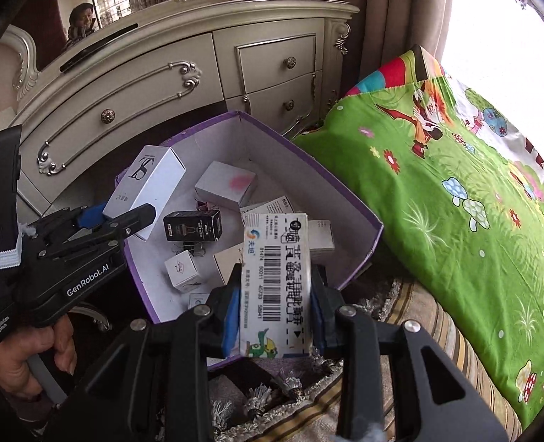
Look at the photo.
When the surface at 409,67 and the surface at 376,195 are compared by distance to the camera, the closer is the surface at 376,195.
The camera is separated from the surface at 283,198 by 0.301 meters.
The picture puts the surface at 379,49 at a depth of 0.371 meters.
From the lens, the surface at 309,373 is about 0.149 meters away.
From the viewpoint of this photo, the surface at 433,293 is 0.170 meters away.
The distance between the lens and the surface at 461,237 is 0.193 meters.
